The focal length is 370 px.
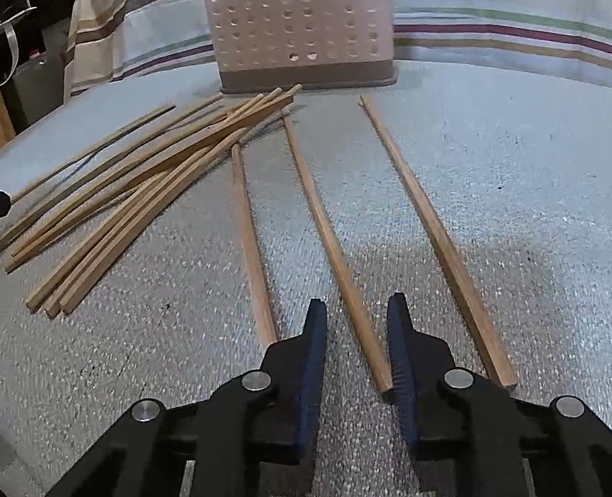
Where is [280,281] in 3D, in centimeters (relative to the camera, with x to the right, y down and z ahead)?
(-1.1, 1.4, 15.1)

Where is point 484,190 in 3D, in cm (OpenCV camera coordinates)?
(9.2, -3.0, 17.2)

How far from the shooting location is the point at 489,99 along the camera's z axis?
10.16 inches

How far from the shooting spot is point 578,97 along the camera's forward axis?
0.252 m

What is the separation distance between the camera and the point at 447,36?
1.311 ft

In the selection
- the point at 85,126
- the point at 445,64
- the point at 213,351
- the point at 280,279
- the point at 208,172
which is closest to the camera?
the point at 213,351

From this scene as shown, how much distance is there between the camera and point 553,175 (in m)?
0.172

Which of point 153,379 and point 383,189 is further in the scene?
point 383,189

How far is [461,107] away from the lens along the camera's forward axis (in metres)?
0.252

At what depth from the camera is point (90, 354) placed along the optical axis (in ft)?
0.447

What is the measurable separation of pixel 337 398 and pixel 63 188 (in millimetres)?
276

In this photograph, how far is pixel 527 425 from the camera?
0.058 m

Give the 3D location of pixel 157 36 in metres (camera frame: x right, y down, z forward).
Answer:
(-0.305, -0.400, 0.586)

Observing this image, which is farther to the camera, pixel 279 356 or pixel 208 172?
pixel 208 172

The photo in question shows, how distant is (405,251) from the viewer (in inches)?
5.93

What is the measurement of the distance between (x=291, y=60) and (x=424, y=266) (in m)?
0.259

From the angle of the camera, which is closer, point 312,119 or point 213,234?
point 213,234

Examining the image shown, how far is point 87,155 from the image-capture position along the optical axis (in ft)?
0.978

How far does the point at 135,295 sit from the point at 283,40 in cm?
26.4

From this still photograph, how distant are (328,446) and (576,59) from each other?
0.515 m

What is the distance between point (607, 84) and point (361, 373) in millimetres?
488

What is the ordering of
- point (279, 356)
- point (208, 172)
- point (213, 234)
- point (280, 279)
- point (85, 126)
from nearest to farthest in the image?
point (279, 356) → point (280, 279) → point (213, 234) → point (208, 172) → point (85, 126)

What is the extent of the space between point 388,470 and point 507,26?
0.493 metres
